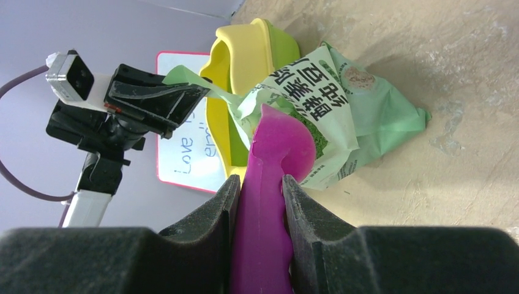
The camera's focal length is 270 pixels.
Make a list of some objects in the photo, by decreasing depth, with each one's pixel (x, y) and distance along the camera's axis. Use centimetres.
- white sign board: [191, 158]; 84.1 cm
- yellow plastic container: [242, 56]; 46.8 cm

